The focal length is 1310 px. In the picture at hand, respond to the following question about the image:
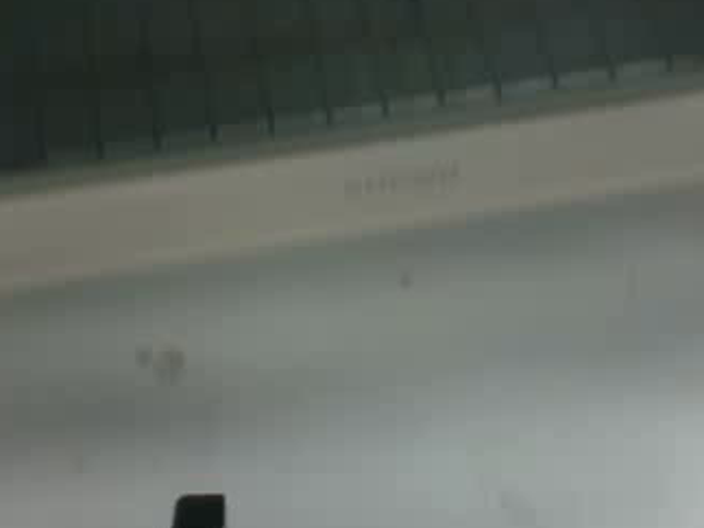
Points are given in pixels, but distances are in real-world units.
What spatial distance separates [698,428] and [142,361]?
0.22 m

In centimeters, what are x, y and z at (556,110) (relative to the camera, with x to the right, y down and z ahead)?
(7.7, -5.8, 50.1)

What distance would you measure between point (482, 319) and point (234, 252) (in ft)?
0.34

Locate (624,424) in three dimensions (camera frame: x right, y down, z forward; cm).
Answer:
(10.3, 6.1, 50.3)

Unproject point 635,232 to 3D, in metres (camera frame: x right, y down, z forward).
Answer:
(0.117, -0.013, 0.552)

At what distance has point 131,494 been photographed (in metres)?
0.50

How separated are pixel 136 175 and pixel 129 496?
122mm

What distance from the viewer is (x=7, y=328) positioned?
1.772 ft

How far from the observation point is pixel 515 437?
0.50 meters

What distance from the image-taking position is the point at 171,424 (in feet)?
1.68

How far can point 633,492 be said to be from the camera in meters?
0.49

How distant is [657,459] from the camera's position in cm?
49.4

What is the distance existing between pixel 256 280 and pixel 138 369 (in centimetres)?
6.2

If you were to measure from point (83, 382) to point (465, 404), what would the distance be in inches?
5.98

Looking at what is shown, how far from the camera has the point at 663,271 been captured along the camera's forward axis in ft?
1.77

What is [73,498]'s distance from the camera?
0.50 m

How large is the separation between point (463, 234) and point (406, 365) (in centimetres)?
6.7

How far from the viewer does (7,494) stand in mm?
500
